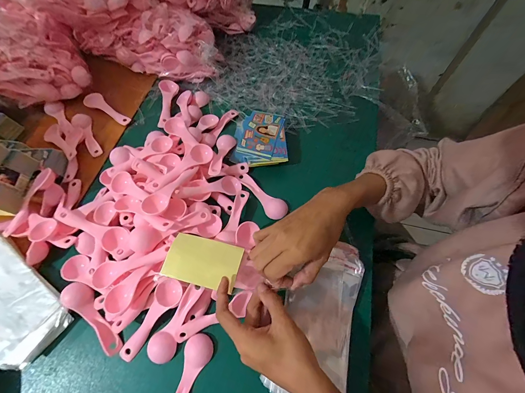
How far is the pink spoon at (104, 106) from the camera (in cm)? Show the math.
Edges: (85, 96), (131, 120)
Real span across the line of sight ≈ 10.5 cm
Span in the image = √((131 - 85)² + (120 - 96)²) = 52 px
Focal length ≈ 240 px
Distance from the camera = focal length · real span / span in the image = 240 · 10.5 / 52 = 48.5 cm
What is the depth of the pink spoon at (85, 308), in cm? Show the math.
Edges: (66, 286), (120, 348)
Real span across the line of sight ≈ 10.9 cm
Span in the image = √((120 - 66)² + (348 - 286)²) = 82 px
Distance from the camera = focal length · real span / span in the image = 240 · 10.9 / 82 = 31.9 cm
